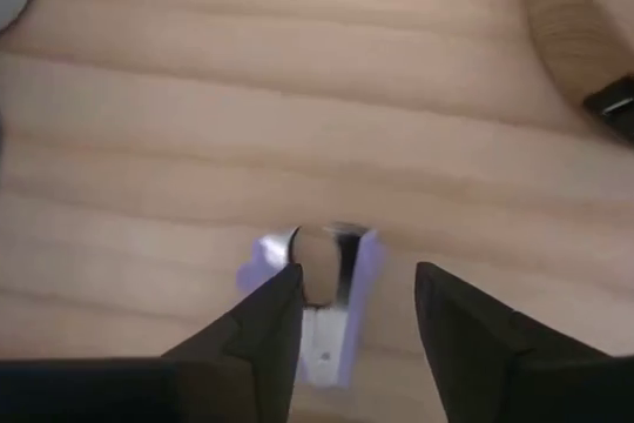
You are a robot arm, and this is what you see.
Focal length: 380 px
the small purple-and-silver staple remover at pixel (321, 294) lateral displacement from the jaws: Left: 1.3 cm.
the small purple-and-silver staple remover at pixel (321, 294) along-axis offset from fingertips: 2.2 cm.
